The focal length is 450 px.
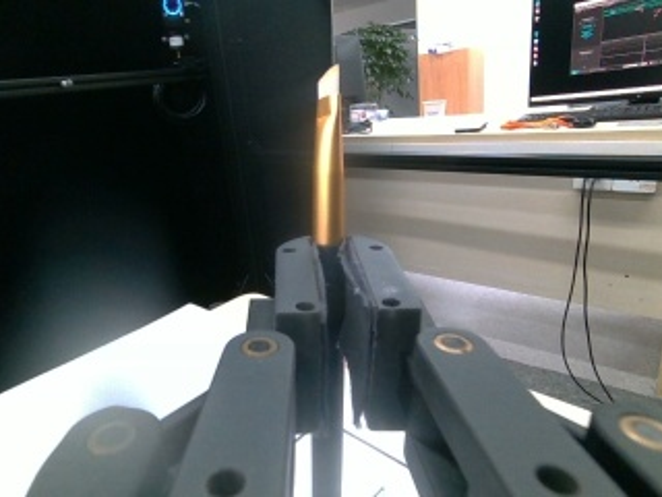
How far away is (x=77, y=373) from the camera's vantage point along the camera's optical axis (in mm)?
454

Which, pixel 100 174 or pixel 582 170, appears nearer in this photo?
pixel 582 170

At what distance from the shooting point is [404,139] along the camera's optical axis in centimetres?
145.2

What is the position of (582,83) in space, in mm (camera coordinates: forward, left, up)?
(1491, -789, 520)

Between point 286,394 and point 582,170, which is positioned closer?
point 286,394

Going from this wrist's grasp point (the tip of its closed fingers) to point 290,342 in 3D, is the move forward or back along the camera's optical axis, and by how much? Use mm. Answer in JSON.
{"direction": "back", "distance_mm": 44}

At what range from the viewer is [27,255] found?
1.12 m

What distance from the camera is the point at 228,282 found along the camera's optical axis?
65.05 inches

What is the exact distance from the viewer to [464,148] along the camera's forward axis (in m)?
1.17

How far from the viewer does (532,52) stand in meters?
1.53

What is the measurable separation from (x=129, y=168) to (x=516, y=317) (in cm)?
144.1

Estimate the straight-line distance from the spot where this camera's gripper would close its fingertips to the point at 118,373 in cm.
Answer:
42.1

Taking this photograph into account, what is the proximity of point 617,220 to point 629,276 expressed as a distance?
157 mm

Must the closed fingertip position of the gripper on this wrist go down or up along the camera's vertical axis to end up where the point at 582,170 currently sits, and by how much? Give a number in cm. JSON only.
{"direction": "up", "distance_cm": 15.4}

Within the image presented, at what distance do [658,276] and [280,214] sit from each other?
1.05 meters

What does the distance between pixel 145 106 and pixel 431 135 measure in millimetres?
879

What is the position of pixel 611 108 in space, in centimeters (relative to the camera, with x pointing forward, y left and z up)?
(138.6, -81.3, 40.8)

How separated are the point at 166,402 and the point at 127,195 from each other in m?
1.08

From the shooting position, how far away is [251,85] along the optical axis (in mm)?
1382

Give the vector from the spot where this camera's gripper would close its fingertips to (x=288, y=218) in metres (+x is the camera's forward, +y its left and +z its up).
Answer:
(1.355, 0.140, 0.104)

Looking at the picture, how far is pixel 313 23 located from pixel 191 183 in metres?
0.64

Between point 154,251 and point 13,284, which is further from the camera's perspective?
point 154,251

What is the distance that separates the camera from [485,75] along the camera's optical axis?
348.7 cm

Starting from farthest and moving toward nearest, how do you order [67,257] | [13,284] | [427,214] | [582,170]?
[427,214] > [67,257] > [13,284] > [582,170]

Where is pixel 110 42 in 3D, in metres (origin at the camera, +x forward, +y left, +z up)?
(1.222, 0.629, 0.588)

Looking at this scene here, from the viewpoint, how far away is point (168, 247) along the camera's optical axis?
145.0cm

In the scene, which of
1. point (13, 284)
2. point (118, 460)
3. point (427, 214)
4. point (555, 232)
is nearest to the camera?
point (118, 460)
